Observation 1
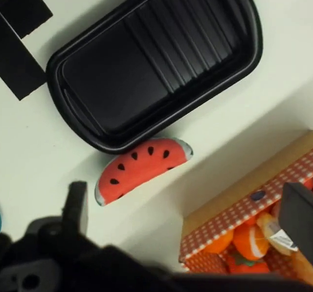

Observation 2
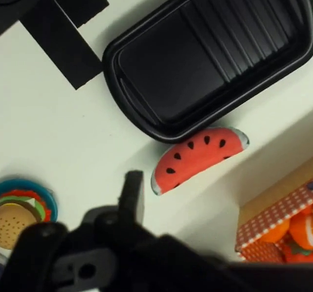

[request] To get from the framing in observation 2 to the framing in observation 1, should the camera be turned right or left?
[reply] right
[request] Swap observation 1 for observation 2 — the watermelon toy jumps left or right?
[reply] right
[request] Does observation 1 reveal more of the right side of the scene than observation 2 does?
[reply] yes
